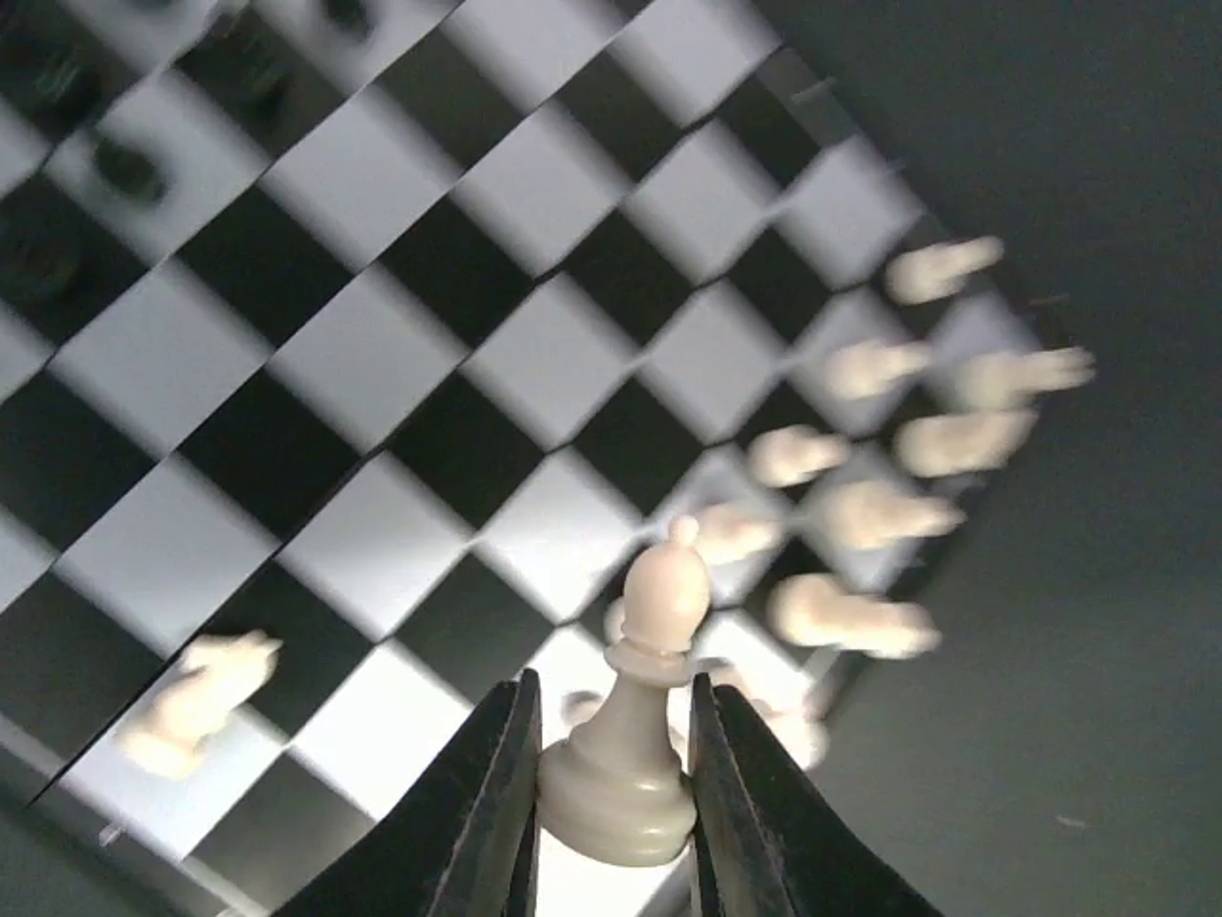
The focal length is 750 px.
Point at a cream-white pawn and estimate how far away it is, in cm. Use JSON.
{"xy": [927, 276], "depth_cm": 21.7}
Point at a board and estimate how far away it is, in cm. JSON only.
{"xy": [455, 316], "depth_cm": 18.6}
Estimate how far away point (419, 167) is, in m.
0.19
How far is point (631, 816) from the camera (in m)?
0.09
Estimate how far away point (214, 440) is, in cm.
17.0
